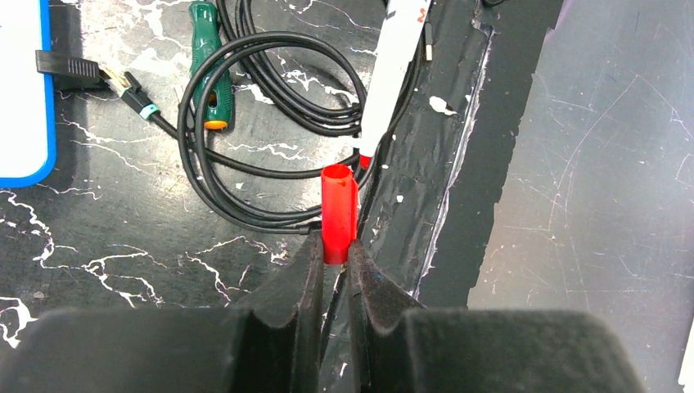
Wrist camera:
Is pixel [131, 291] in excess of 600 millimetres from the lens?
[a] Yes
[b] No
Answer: [b]
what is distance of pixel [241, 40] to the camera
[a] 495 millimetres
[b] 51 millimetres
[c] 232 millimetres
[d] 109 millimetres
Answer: [c]
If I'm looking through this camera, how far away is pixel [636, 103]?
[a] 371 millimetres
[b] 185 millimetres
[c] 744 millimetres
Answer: [a]
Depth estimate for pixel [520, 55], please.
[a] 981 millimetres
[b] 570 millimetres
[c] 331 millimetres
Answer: [c]
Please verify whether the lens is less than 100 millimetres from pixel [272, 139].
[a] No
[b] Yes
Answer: [a]
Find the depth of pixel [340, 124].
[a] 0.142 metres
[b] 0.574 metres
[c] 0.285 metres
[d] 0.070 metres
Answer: [c]
